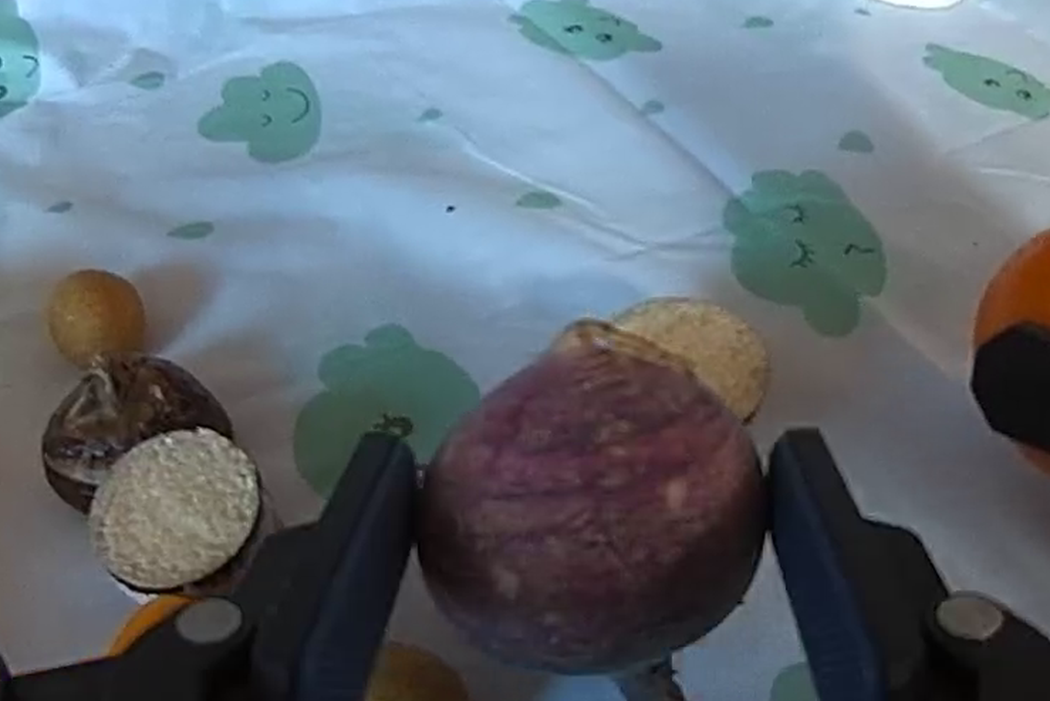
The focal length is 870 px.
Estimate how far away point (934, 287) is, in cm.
22.1
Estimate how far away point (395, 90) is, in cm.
30.0
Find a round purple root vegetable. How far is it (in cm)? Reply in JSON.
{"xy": [596, 506], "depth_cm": 10.0}
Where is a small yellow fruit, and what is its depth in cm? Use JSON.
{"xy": [98, 314], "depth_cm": 18.4}
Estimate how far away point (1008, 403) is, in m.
0.12
